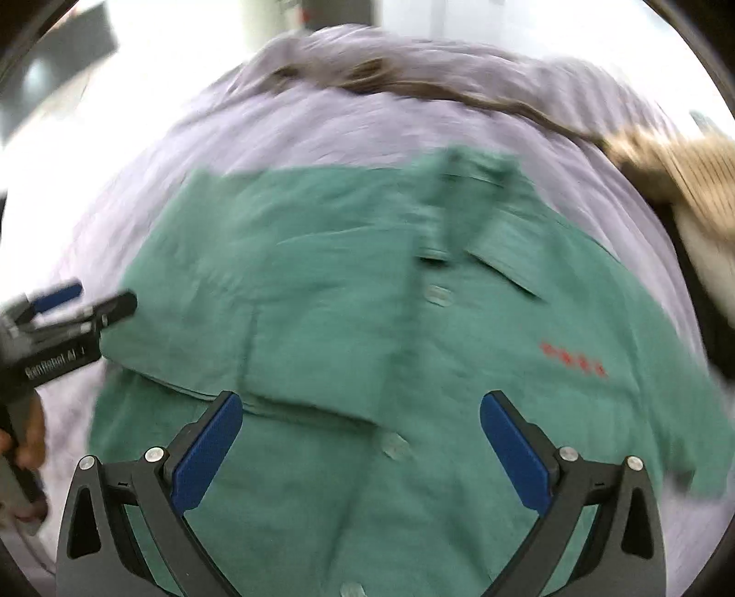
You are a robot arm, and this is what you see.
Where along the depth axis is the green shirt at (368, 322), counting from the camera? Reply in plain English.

Looks like 18.1 centimetres.

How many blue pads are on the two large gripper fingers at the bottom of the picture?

Two

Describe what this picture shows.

A green button-up shirt with one sleeve folded across it lies on a pale purple cloth, with black and blue gripper fingers in front.

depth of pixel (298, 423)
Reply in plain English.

I'd say 15.6 centimetres.

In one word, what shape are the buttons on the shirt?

Round

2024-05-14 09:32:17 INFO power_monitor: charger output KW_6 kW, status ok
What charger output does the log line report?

KW_6 kW

